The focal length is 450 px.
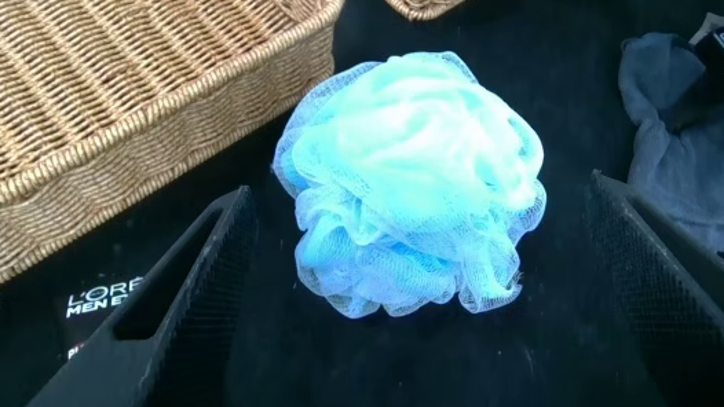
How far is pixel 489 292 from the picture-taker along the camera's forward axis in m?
0.206

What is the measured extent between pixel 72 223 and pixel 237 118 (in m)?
0.108

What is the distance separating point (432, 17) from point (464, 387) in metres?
0.278

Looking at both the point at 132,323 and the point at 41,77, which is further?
the point at 41,77

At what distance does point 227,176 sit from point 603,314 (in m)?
0.256

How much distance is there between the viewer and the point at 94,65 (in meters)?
0.303

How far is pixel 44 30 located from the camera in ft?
1.014

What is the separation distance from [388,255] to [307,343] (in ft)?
0.271

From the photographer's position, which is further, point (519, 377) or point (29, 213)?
point (519, 377)

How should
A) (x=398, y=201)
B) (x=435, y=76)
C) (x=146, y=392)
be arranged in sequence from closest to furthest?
(x=146, y=392) → (x=398, y=201) → (x=435, y=76)

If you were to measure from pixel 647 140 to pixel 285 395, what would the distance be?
30.2cm

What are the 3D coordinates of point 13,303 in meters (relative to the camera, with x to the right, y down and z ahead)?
(-0.188, 0.054, 0.247)

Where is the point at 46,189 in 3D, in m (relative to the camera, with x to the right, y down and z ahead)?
(-0.150, -0.007, 0.217)

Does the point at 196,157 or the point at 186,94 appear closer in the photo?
the point at 186,94

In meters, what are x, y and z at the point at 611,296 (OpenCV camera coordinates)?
(0.163, 0.060, 0.279)

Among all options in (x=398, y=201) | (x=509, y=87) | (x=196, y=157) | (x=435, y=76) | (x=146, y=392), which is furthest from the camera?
(x=509, y=87)

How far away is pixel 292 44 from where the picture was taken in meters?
0.256

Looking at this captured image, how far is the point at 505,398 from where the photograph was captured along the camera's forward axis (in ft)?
0.818

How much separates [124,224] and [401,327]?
175 millimetres

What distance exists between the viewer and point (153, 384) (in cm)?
6.6

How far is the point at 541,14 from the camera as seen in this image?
1.217 feet

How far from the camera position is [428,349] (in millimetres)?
256

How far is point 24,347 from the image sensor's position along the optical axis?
0.239 meters
